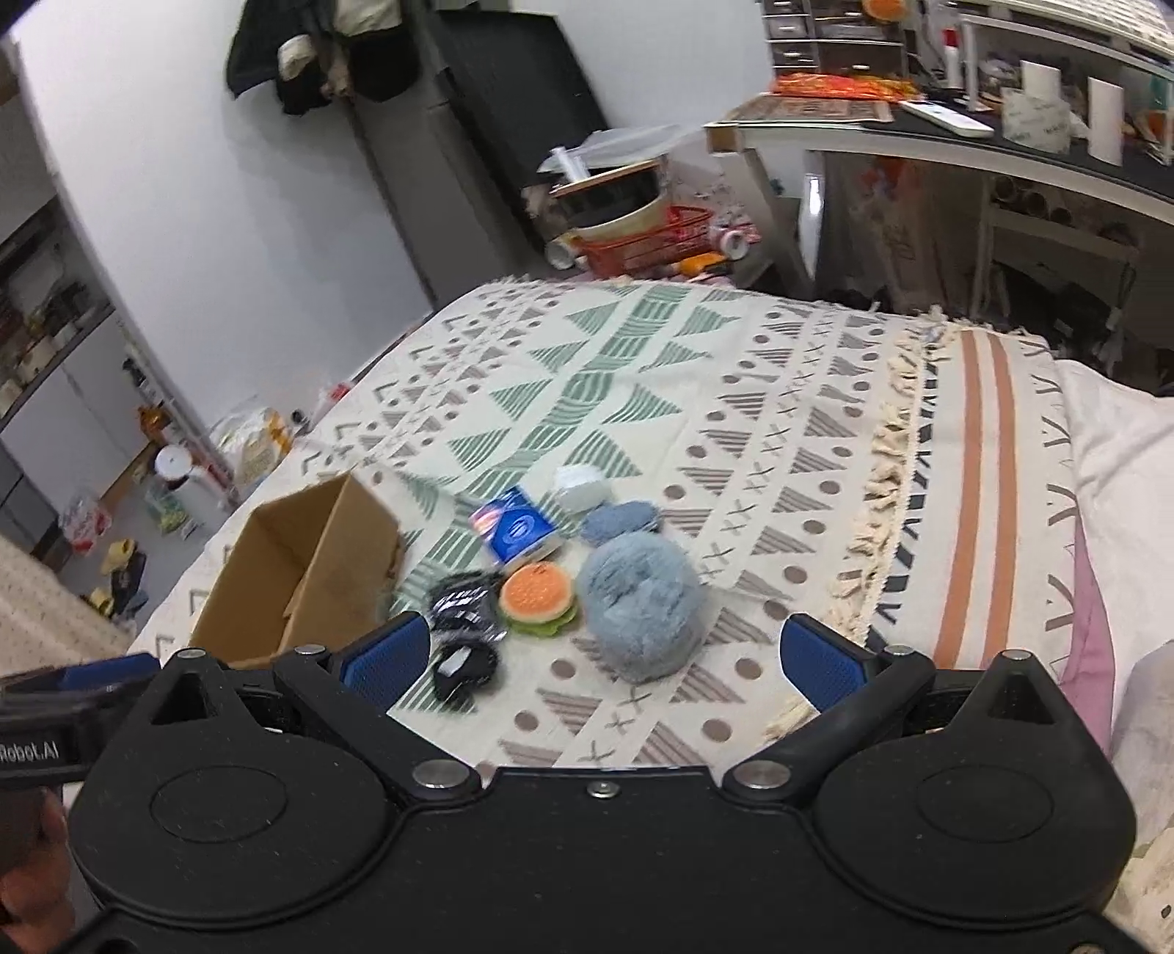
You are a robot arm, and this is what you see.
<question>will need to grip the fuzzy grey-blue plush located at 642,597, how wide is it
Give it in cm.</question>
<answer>I'd put it at 7cm.</answer>
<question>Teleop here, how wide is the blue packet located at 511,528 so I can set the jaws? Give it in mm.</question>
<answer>I'd say 50mm.</answer>
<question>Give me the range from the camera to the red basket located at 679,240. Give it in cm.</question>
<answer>Close to 75cm.</answer>
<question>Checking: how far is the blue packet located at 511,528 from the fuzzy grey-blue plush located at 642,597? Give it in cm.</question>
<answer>Somewhere around 14cm.</answer>
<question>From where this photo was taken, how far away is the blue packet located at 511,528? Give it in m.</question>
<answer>Its depth is about 0.42m.</answer>
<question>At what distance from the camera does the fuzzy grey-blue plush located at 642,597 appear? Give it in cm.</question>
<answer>It's about 33cm away.</answer>
